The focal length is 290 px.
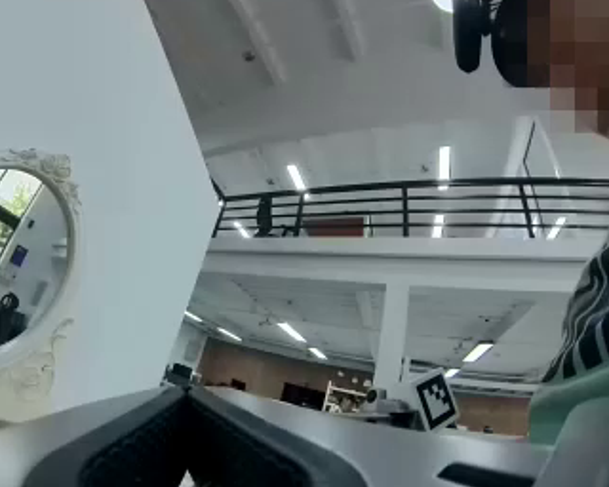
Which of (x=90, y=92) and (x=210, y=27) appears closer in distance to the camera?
(x=90, y=92)

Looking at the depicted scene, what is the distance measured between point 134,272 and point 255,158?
5.04 metres

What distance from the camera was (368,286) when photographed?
317.8cm

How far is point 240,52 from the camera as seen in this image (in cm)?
424.4

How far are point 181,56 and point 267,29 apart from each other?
1.55 m

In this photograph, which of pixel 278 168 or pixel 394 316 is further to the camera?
pixel 278 168

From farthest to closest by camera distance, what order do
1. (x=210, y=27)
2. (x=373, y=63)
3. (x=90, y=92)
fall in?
(x=373, y=63) > (x=210, y=27) > (x=90, y=92)

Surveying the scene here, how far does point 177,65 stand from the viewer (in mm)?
4315

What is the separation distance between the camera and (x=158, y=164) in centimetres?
109.1

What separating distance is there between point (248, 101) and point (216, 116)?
2.325 feet

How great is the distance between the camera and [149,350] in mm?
1059

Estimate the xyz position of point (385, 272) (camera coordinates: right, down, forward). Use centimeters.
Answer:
(83.6, 29.7, 309.9)

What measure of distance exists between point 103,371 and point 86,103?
0.99 meters

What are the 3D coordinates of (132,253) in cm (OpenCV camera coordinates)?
(-64.2, 4.1, 95.0)

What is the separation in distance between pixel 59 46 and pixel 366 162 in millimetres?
5473

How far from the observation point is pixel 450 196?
409.4cm

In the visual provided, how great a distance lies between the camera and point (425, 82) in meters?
4.61

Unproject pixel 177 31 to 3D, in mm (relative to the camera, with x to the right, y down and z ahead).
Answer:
(-1816, -3617, 3834)

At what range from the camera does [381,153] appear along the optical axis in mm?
5476

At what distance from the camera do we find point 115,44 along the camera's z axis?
82.0cm

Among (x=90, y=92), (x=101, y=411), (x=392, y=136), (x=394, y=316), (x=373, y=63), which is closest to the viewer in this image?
(x=101, y=411)

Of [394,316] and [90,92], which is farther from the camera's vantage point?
[394,316]

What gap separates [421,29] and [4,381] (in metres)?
5.85
